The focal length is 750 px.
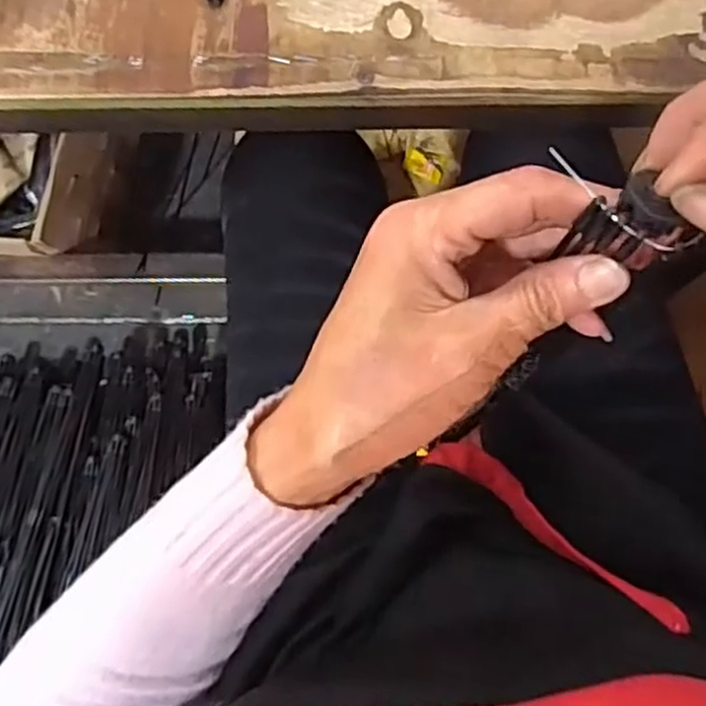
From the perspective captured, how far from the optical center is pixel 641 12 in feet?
1.247

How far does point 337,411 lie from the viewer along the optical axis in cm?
24.6

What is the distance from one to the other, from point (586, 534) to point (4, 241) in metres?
0.812

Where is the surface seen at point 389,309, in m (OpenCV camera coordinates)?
(0.012, -0.015, 0.240)

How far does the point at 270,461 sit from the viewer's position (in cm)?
26.2

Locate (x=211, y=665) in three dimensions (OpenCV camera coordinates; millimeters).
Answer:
(-57, 128, 349)

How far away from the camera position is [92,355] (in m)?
1.069

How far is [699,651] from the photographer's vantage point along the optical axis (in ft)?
1.401

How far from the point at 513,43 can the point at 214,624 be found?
0.314 m

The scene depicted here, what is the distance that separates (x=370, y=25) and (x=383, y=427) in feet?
0.838

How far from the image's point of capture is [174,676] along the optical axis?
34.1 cm

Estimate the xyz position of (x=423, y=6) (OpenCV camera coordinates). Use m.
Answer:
(0.039, -0.193, 0.393)

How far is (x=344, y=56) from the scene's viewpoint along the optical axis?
0.394m

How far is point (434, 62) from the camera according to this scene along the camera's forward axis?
1.276 feet

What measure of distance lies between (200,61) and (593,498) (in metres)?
0.345

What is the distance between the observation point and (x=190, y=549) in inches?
11.12
